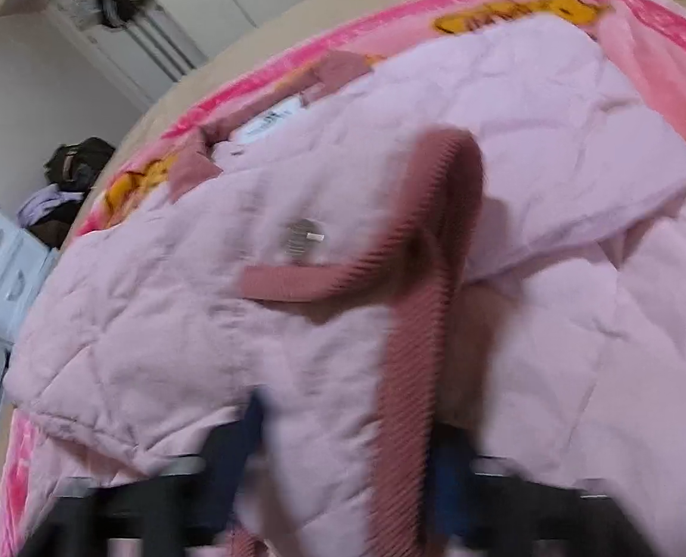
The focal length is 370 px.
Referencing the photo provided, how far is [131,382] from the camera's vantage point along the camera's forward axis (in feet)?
0.431

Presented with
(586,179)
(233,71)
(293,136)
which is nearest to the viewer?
(586,179)

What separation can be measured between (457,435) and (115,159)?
127.4cm

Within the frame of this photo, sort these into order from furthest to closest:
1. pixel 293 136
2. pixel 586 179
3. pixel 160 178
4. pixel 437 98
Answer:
pixel 160 178
pixel 293 136
pixel 437 98
pixel 586 179

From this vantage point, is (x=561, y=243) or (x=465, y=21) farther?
(x=465, y=21)

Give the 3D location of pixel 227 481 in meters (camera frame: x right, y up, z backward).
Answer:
(-0.027, -0.047, -0.073)

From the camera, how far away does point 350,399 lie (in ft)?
0.320

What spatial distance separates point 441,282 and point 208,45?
8.919ft

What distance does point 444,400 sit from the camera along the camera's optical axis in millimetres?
119

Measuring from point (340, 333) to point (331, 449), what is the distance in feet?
0.110

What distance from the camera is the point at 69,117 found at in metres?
2.008

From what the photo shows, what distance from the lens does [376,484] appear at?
0.086m

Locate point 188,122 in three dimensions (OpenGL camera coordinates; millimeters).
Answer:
(-280, 291, -585)

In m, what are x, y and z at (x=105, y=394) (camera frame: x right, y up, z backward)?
(-0.108, -0.051, -0.134)

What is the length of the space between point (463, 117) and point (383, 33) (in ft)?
1.237

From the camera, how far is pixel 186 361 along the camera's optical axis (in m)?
0.125

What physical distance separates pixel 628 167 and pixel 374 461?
15.0 centimetres

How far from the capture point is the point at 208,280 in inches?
5.47

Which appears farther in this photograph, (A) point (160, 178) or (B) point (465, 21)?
(A) point (160, 178)

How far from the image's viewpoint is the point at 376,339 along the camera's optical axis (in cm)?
10.0

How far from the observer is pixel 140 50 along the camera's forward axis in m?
2.393

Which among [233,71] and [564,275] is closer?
[564,275]

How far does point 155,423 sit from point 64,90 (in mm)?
3231
